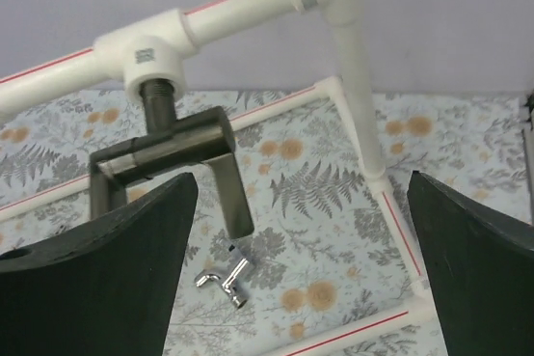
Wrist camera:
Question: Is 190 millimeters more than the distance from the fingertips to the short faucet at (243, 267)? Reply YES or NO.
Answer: NO.

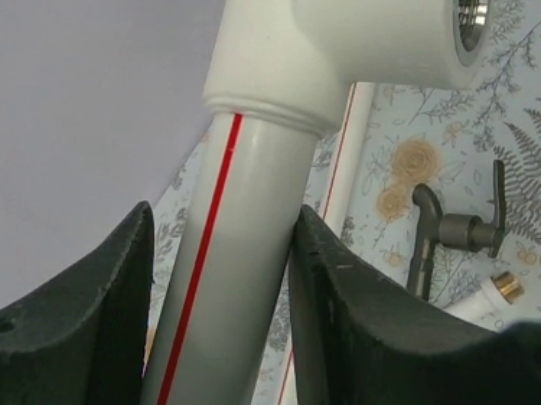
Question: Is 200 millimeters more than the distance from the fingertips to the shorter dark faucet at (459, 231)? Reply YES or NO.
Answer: NO.

